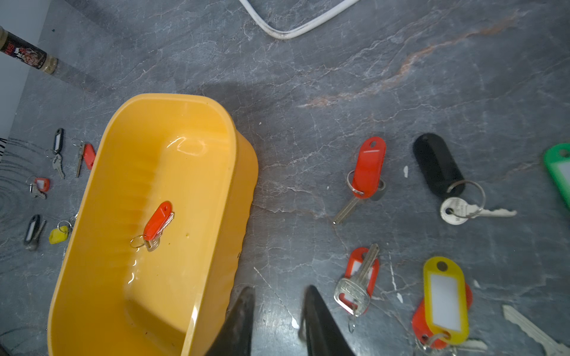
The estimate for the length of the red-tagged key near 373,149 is 2 in.
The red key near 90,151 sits 13 in from the camera.
